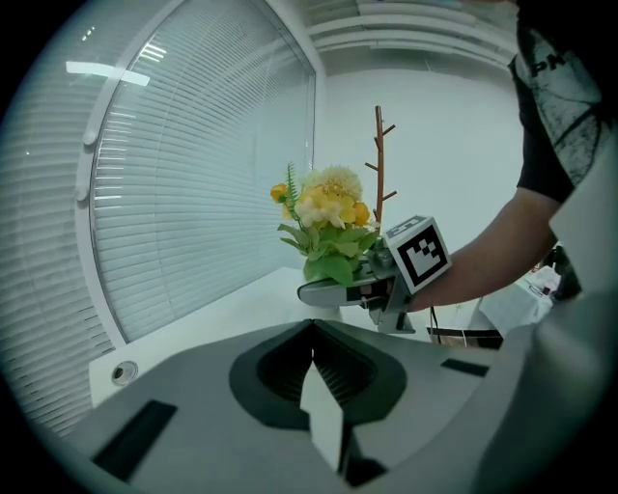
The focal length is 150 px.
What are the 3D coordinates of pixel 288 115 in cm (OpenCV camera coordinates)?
(-12.8, -75.9, 66.1)

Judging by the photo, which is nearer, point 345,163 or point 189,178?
point 189,178

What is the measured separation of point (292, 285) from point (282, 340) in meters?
0.49

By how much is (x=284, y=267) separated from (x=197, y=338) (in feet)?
1.71

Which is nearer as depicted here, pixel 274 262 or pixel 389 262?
pixel 389 262

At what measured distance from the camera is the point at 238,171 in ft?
1.54

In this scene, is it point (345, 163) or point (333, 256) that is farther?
point (345, 163)

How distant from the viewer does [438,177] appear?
83.8cm

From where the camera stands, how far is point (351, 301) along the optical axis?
0.17 meters

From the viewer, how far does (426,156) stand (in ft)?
2.76

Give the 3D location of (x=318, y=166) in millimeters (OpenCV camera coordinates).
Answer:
(60, -644, 1067)

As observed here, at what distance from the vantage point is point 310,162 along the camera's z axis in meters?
0.98

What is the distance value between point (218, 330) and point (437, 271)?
43.8 cm

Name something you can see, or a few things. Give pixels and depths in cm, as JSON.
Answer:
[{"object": "brown branched coat stand", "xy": [379, 166], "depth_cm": 70.9}]

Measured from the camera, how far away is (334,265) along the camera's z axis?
15.9 cm

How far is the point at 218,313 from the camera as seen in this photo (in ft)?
1.17

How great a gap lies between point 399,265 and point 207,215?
492 millimetres

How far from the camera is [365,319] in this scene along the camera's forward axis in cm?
35.5
